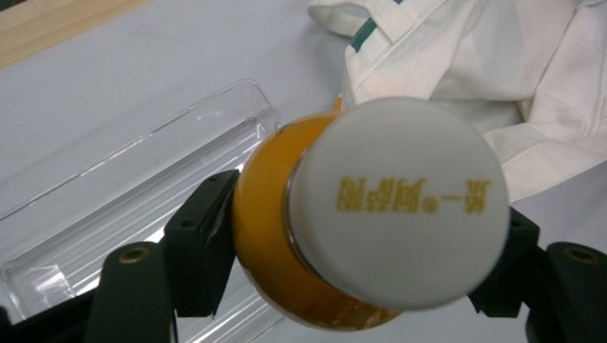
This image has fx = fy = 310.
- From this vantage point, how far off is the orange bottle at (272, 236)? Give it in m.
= 0.073
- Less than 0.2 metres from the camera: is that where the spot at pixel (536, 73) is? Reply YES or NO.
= NO
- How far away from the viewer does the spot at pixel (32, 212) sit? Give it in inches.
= 10.5
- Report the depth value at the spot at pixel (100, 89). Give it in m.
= 0.291
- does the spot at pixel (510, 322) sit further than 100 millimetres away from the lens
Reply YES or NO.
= YES
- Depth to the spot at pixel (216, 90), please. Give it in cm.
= 30.5
